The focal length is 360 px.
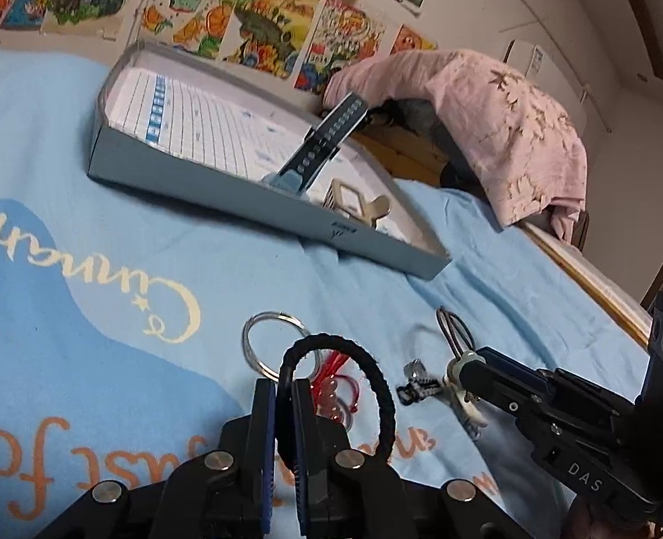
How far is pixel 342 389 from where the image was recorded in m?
0.17

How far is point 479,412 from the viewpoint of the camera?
0.680 ft

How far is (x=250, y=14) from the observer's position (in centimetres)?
90.3

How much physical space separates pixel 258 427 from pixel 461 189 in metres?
0.75

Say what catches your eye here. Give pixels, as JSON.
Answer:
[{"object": "black braided hair tie", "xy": [380, 388]}]

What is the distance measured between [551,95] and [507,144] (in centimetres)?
129.7

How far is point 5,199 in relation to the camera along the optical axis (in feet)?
0.39

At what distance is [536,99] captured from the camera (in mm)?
639

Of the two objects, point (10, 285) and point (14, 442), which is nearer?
point (14, 442)

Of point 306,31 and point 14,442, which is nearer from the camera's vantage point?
point 14,442

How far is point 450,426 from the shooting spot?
183mm

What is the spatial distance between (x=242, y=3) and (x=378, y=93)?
1.682 ft

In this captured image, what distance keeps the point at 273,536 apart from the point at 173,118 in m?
0.30

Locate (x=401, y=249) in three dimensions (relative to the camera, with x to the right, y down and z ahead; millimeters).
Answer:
(64, -18, 322)

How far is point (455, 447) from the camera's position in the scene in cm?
16.7

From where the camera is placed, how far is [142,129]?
234 millimetres

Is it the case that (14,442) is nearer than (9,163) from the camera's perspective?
Yes

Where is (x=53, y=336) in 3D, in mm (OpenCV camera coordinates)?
(-96, 22, 97)
